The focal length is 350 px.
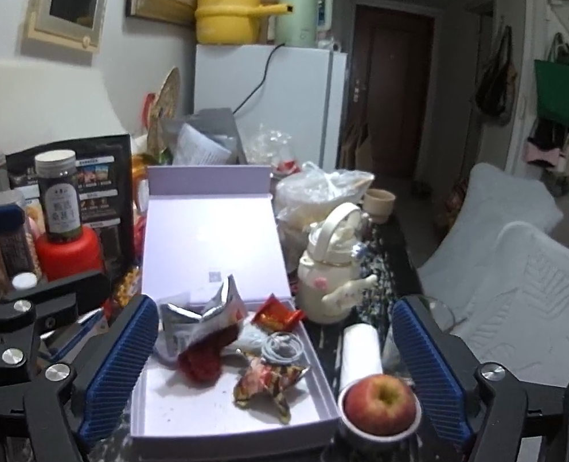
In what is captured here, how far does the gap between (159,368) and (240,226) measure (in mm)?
269

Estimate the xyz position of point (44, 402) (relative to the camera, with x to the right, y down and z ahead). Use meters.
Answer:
(-0.061, 0.046, 0.068)

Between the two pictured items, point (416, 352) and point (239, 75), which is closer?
point (416, 352)

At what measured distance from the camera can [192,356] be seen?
411 mm

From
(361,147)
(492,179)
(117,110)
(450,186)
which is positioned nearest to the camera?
(117,110)

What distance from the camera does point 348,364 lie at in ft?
1.50

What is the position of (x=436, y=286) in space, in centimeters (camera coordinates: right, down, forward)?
(43.7, 16.7, 94.5)

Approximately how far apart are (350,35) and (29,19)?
12.128 ft

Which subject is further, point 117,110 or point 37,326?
point 117,110

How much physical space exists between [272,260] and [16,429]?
50.2 centimetres

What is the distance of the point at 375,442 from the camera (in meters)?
0.31

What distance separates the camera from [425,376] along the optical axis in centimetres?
10.1

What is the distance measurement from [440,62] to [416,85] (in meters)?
0.39

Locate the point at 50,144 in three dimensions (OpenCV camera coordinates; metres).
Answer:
(-0.366, -0.129, 0.453)

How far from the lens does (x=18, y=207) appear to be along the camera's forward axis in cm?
17.7

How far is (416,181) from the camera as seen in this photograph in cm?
367.5

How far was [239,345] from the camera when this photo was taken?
1.462 ft

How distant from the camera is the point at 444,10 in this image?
3.01 meters

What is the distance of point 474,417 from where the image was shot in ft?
0.25

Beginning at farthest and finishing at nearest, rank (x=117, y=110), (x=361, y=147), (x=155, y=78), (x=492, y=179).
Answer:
(x=361, y=147) → (x=155, y=78) → (x=492, y=179) → (x=117, y=110)

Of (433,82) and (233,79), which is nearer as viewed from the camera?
(233,79)

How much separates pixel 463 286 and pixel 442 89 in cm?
312.7

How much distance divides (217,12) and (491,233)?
3.409ft
